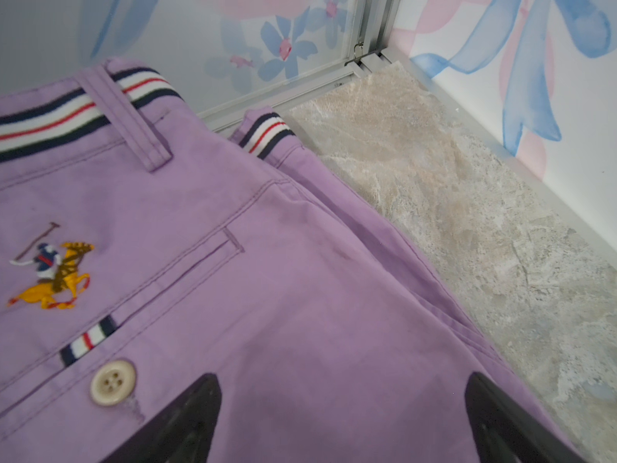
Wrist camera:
The waistband sits 116 millimetres from the camera.
Aligning the fingers with the waistband, as seen in the wrist camera, takes a vertical move of 77 millimetres up.
Centering the claw on the cream button means moving it 96 millimetres to the left and 11 millimetres down.
Judging by the wrist camera, the tool tip reaches alignment with the small embroidered horse-and-rider logo by moving up.
The forward offset of the cream button from the gripper's fingertips along the approach axis is 7 millimetres.
Along the tool axis, the small embroidered horse-and-rider logo sits beyond the tool tip by 29 millimetres.
The left/right gap between the gripper fingers and the small embroidered horse-and-rider logo measures 125 millimetres to the left.
